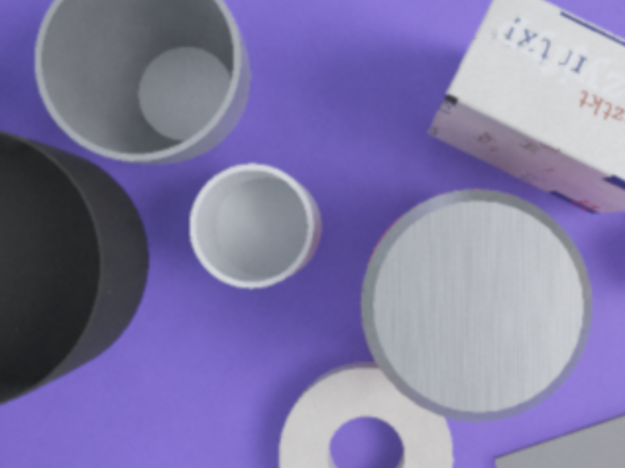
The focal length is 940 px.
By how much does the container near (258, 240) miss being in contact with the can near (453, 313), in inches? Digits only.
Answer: 1
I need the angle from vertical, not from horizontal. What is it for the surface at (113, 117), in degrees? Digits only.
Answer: 13
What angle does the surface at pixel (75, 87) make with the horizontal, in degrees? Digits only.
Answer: 85
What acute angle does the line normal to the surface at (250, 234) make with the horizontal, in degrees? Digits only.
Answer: 90
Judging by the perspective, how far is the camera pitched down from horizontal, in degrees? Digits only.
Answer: 86
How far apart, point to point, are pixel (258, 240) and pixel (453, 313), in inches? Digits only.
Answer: 5
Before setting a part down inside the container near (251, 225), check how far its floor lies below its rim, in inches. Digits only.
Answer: 2
